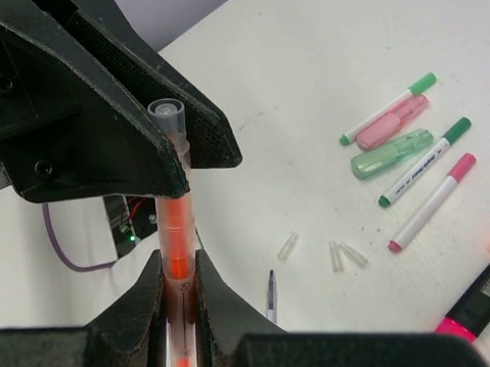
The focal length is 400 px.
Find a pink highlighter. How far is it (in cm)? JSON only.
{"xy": [391, 123], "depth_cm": 44.6}
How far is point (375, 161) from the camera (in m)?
0.438
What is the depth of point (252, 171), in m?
0.527
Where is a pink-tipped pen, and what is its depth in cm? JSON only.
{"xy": [432, 201], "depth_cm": 39.5}
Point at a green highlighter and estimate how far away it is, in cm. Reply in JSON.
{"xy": [391, 153], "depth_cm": 43.3}
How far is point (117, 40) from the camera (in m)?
0.111
